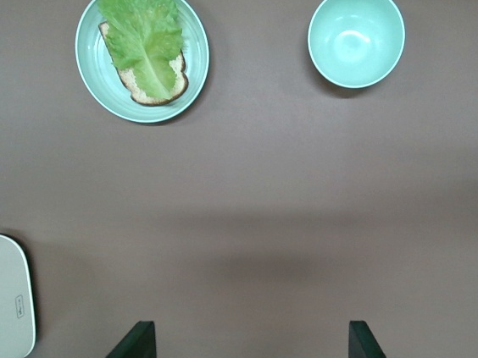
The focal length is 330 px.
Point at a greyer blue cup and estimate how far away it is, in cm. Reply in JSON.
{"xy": [357, 33], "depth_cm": 49.3}
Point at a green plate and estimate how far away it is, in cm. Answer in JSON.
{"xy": [97, 69], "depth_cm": 50.4}
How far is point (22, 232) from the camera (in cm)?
56.2
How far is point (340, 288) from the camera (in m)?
0.577
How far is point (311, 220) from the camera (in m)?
0.556
